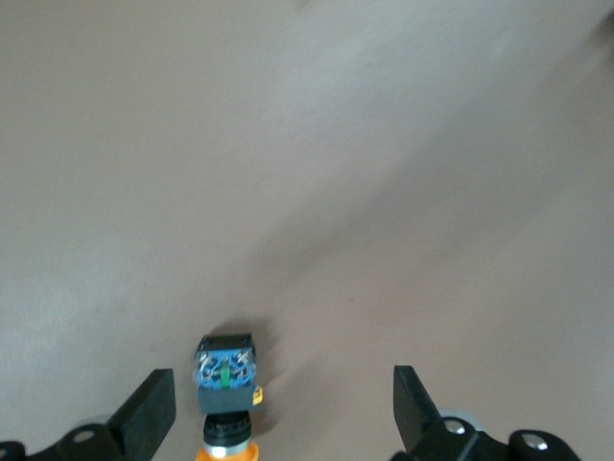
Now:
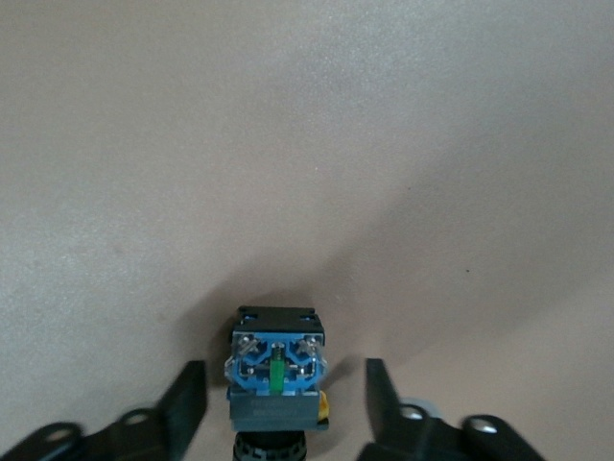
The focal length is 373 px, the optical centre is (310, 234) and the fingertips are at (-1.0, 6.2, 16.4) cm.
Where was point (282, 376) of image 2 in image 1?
[228, 377]
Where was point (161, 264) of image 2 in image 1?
[149, 314]
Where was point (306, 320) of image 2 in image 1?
[244, 340]
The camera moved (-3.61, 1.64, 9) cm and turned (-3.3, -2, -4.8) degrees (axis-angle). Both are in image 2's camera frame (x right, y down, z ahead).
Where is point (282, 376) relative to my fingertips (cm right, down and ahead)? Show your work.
Same point in image 1: (228, 377)
Lens distortion: small
Without the rotation = (228, 377) rotated by (3.3, 2, 4.8) degrees = (233, 345)
Disparity in x = 233 - 282 = -49 px
Pixels from centre = 233 - 310 = -77 px
Depth = (focal length * move right - pixels from centre * move ahead) / disparity = (373 * (-3.61) - (-77) * 9) / (-49) = (-1346.53 - (-693)) / (-49) = -653.53 / (-49) = 13.3 cm
Right of the camera = (x - centre x) * depth / focal length = (282 - 310) * 13.3 / 373 = -1.0 cm
Down from the camera = (y - centre y) * depth / focal length = (376 - 234) * 13.3 / 373 = 5.1 cm
From the fingertips = (right, down, depth) - fingertips = (-1.0, 5.1, 13.3) - (-1.0, 6.2, 16.4) = (0.0, -1.1, -3.1) cm
Would closing now pinch that exact spot? maybe
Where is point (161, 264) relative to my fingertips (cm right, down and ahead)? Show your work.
Same point in image 1: (149, 314)
Lens distortion: small
Without the rotation = (149, 314) rotated by (3.3, 2, 4.8) degrees = (161, 278)
Disparity in y = 278 - 264 = 14 px
Pixels from centre = 278 - 234 = 44 px
Depth = (focal length * move down - pixels from centre * move ahead) / disparity = (373 * 1.64 - 44 * 9) / 14 = (611.72 - 396) / 14 = 215.72 / 14 = 15.4 cm
Right of the camera = (x - centre x) * depth / focal length = (161 - 310) * 15.4 / 373 = -6.2 cm
Down from the camera = (y - centre y) * depth / focal length = (264 - 234) * 15.4 / 373 = 1.2 cm
From the fingertips = (right, down, depth) - fingertips = (-6.2, 1.2, 15.4) - (-1.0, 6.2, 16.4) = (-5.2, -5.0, -1.0) cm
Would closing now pinch that exact spot? no
